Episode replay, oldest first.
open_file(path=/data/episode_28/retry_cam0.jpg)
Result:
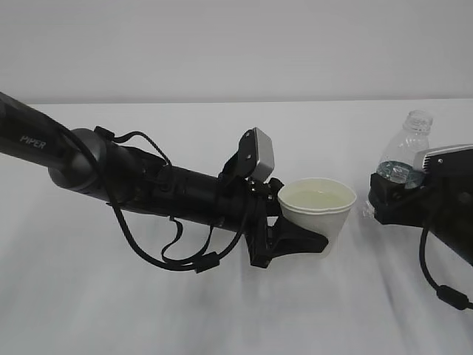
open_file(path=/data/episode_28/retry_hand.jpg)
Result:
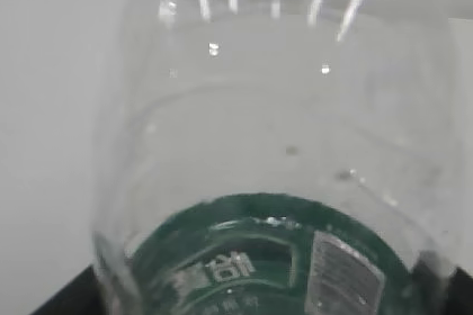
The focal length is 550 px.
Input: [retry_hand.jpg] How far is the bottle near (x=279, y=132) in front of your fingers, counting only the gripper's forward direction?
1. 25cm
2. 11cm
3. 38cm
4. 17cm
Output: 4.
